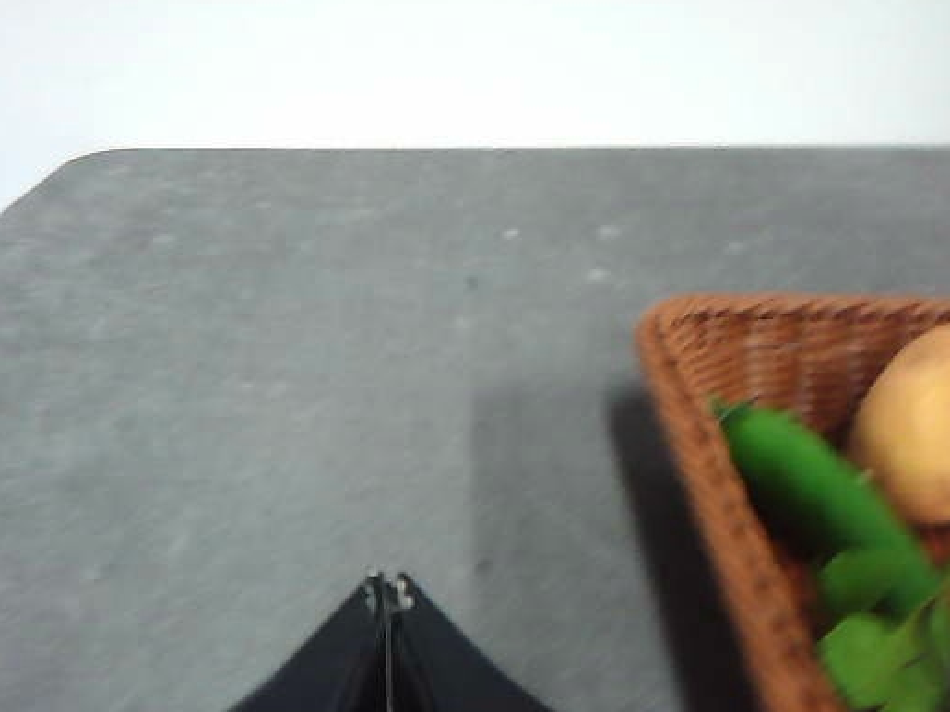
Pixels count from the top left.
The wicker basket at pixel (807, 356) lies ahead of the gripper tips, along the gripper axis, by 21.5 cm.
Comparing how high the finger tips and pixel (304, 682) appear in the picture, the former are higher.
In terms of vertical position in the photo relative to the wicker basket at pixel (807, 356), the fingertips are further down.
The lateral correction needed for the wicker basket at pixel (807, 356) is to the right.
